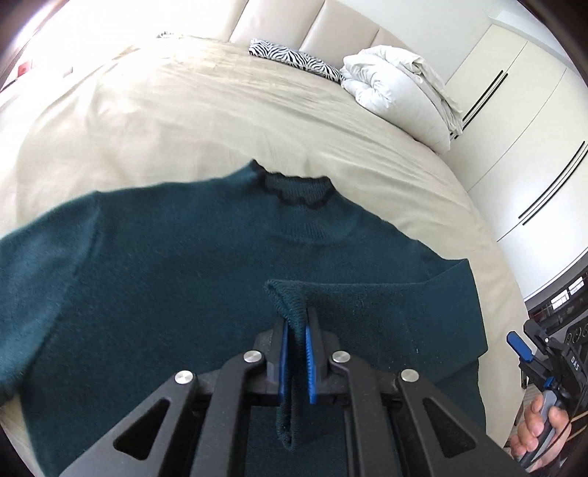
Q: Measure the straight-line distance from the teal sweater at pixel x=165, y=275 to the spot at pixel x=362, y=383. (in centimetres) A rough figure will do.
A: 13 centimetres.
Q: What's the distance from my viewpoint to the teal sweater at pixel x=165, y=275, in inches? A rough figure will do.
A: 5 inches.
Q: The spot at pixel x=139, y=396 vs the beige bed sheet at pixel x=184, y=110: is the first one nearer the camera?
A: Yes.
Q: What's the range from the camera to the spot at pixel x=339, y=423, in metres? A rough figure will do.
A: 0.12 metres.
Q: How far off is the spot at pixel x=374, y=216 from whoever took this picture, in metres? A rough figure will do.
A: 0.29 metres.
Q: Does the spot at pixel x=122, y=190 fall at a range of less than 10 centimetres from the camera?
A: No.
